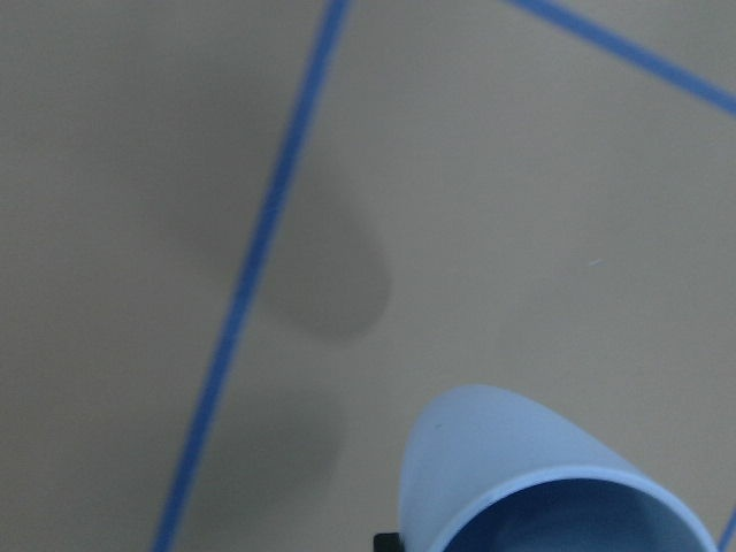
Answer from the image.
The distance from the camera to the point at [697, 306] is 0.35 meters.
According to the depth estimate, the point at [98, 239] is 0.25 meters from the camera.
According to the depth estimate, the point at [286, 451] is 0.30 meters from the camera.
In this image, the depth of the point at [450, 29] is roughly 0.27 meters.
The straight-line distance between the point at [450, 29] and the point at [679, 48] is 0.14 meters.
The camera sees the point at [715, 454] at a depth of 0.38 meters.
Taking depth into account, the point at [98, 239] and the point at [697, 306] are 0.36 meters apart.
